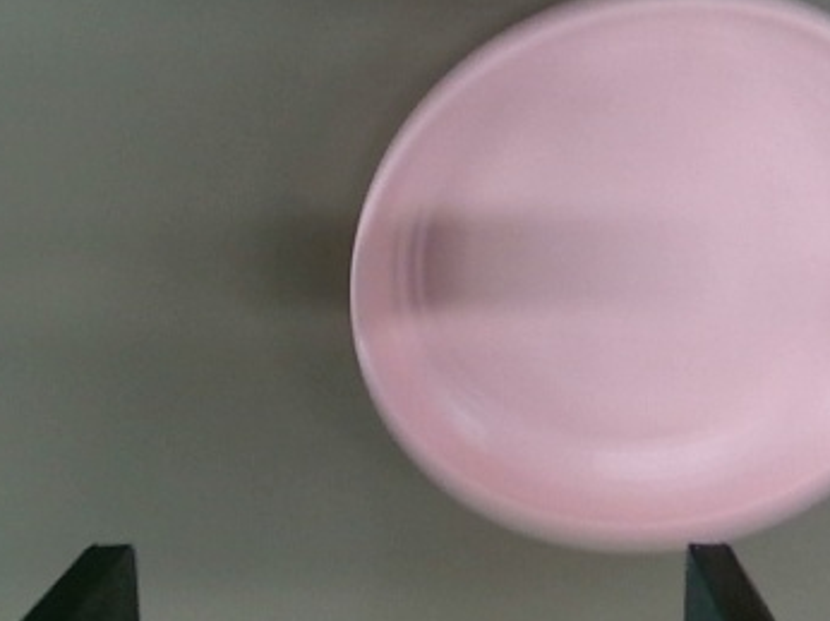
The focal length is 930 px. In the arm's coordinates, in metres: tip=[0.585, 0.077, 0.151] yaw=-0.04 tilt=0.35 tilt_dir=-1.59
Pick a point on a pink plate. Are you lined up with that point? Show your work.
Pink plate: pixel (663, 257)
Going straight down, the gripper lands at: (434, 211)
Error right in the image ≈ 0.076 m
Error up in the image ≈ -0.023 m
Image right, in the arm's axes = (cos(yaw), sin(yaw)) = (cos(-0.04), sin(-0.04)) = (0.999, -0.040)
Image up, in the arm's axes = (-sin(yaw), cos(yaw)) = (0.040, 0.999)
Move = error right · image right + error up · image up = 0.076 · (0.999, -0.040) + (-0.023) · (0.040, 0.999) = (0.075, -0.026) m
New position = tip + move = (0.585, 0.077) + (0.075, -0.026) = (0.660, 0.051) m
Distance to move = √(0.075² + (-0.026)²) = 0.079 m
Lined up (within 0.02 m)? 0.079 ≥ 0.02, so no
